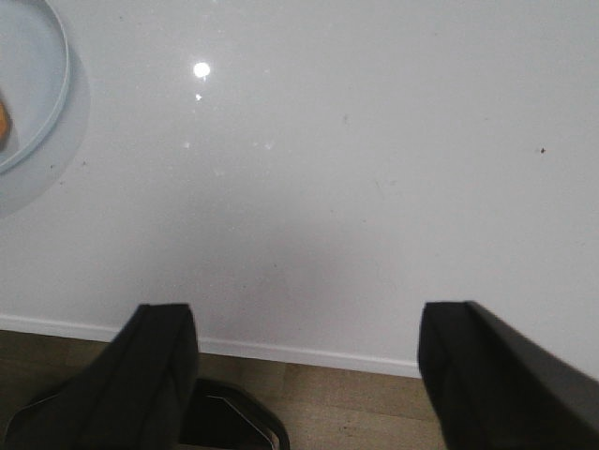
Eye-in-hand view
### Estimate depth: the spot at x=100, y=436.
Around 2.8 inches

### What's the distance to the spot at x=291, y=427 from the camera position?
Around 36.3 inches

### Work out how far the spot at x=107, y=80 is from the spot at x=501, y=111.
Around 12.0 inches

